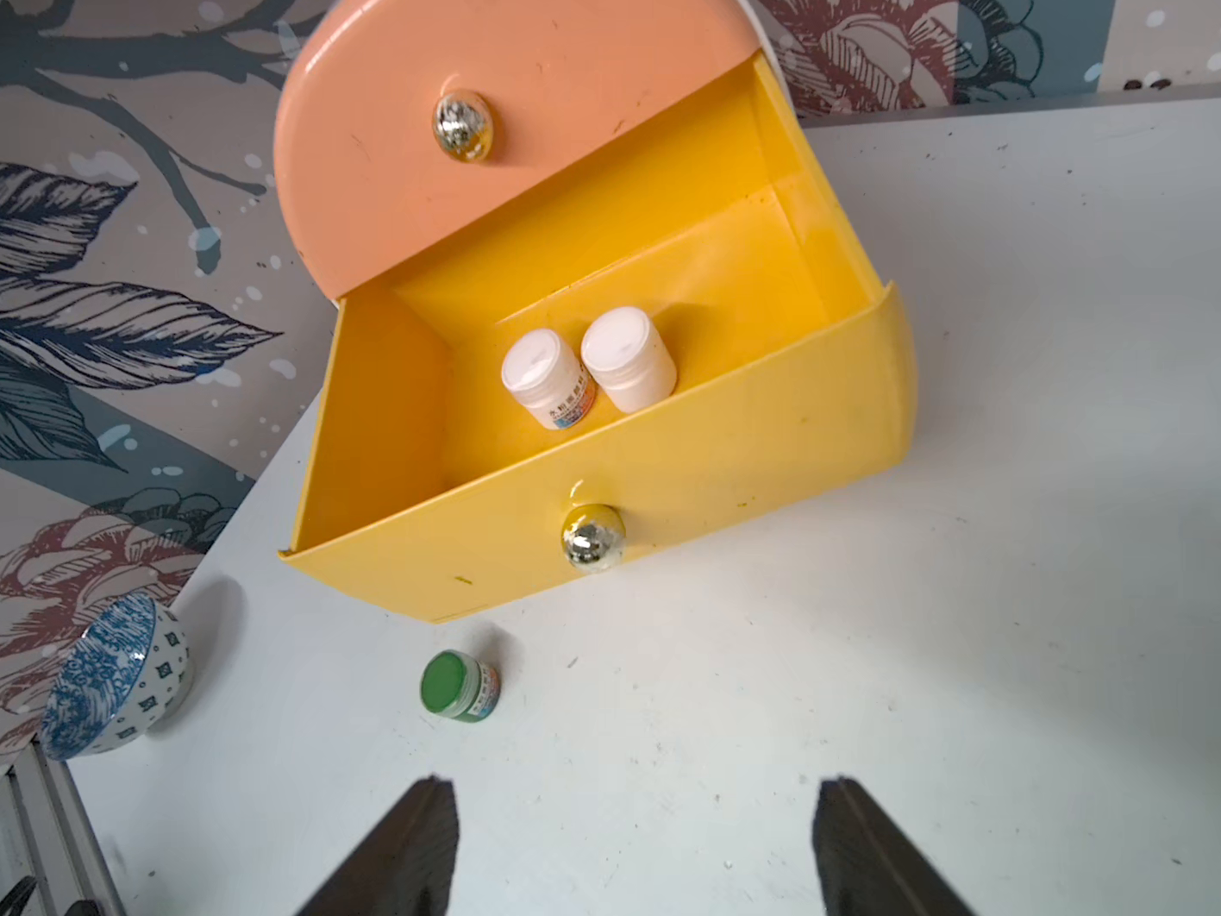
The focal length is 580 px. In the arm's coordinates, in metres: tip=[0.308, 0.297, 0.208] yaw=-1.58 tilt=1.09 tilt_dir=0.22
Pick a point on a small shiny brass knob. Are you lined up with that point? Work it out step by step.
Small shiny brass knob: pixel (594, 533)
Spot straight below the gripper: (818, 854)
Offset right in the image ≈ -0.039 m
Offset up in the image ≈ 0.083 m
Image right, in the arm's axes = (cos(yaw), sin(yaw)) = (cos(-1.58), sin(-1.58)) = (-0.009, -1.000)
Image up, in the arm's axes = (-sin(yaw), cos(yaw)) = (1.000, -0.009)
Move = offset right * image right + offset up * image up = -0.039 * (-0.009, -1.000) + 0.083 * (1.000, -0.009) = (0.083, 0.038) m
New position = tip + move = (0.308, 0.297) + (0.083, 0.038) = (0.391, 0.335) m
Length of the move = sqrt(0.083^2 + 0.038^2) = 0.091 m
Lined up (within 0.02 m)? 0.091 >= 0.02, so no
